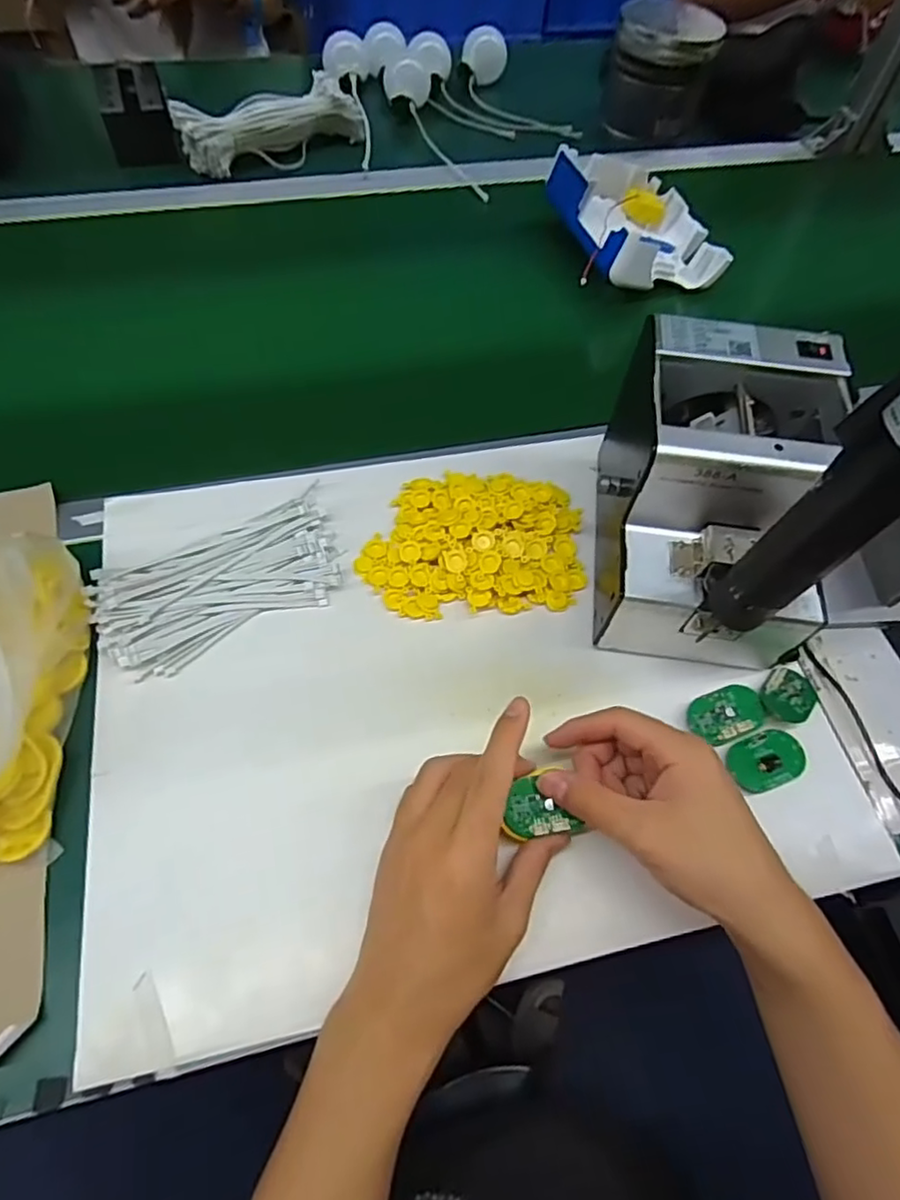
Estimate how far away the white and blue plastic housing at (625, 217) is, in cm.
65.8
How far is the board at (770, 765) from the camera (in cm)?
41.2
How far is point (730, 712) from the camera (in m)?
0.42
